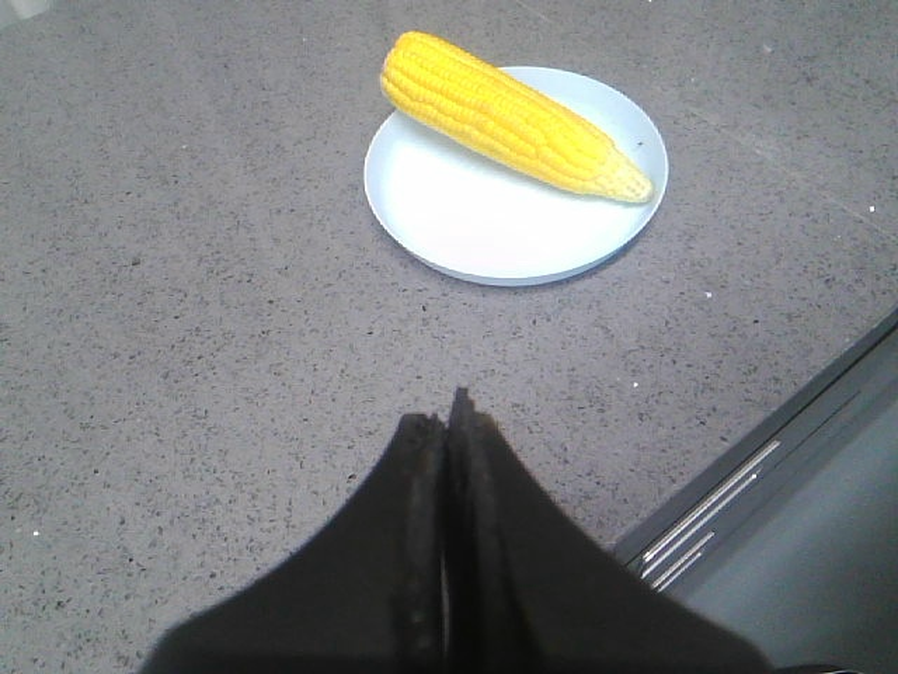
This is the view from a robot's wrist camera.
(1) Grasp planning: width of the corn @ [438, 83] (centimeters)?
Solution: Around 4.6 centimeters across.
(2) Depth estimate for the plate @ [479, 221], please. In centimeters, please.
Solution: 41.5 centimeters from the camera.
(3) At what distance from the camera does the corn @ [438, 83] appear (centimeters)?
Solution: Approximately 41.3 centimeters.
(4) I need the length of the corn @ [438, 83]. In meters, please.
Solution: around 0.180 meters
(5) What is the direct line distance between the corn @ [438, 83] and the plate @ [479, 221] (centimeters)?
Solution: It comes to 8.5 centimeters.
